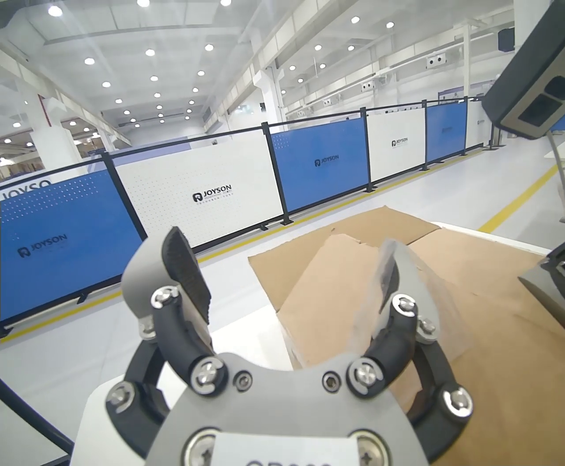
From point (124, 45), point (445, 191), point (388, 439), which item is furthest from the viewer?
point (124, 45)

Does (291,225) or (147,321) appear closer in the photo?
(147,321)

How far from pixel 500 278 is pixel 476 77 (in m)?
6.079

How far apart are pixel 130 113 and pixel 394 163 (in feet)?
22.457

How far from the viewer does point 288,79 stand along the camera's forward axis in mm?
5702

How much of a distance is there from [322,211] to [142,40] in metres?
5.025

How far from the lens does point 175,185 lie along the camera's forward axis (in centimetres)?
197.6

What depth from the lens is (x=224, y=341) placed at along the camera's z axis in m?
0.419

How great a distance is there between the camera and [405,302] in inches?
3.32

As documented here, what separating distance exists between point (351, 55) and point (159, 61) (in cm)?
475.4

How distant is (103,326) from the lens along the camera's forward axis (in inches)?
57.62

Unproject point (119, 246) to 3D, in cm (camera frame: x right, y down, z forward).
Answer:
(-155.1, 12.9, 187.7)

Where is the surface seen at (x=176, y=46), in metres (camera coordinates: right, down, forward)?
(-2.413, -4.031, 4.284)

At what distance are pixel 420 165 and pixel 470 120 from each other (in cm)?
140.9

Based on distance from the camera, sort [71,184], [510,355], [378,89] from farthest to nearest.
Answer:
[378,89] → [71,184] → [510,355]

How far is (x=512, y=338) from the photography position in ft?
0.459

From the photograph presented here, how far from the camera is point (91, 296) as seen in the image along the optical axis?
1900 millimetres

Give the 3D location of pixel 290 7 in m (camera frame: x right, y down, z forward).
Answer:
(0.029, -4.396, 3.837)

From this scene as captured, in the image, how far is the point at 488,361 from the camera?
13.1 cm

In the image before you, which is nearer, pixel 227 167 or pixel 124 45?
pixel 227 167

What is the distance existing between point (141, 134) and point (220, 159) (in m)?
5.529

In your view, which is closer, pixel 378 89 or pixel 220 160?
pixel 220 160

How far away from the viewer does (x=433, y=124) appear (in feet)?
10.368
